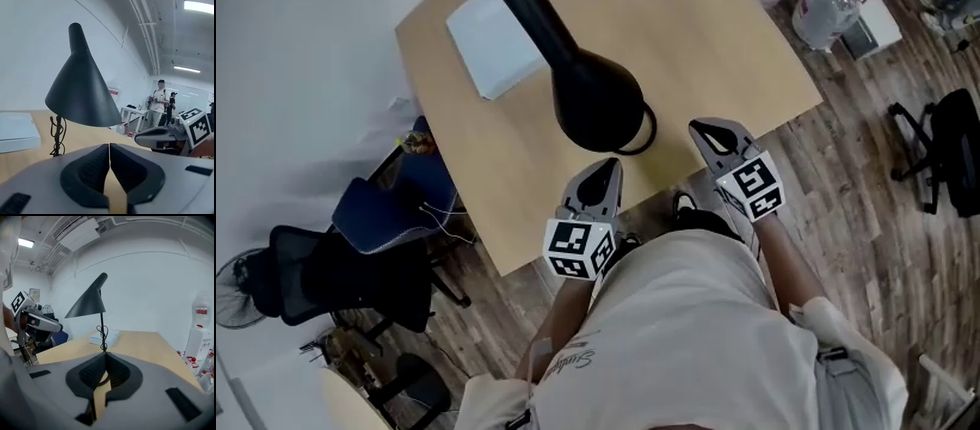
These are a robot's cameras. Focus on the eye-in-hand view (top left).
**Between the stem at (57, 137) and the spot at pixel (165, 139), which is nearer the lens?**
spot at pixel (165, 139)

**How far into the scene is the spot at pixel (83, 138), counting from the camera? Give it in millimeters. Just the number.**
535

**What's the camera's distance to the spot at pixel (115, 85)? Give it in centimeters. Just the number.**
148.2

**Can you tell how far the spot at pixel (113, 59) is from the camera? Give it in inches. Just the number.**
59.7

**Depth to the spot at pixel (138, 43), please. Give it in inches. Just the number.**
90.3

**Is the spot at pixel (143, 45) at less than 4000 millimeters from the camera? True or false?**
True.

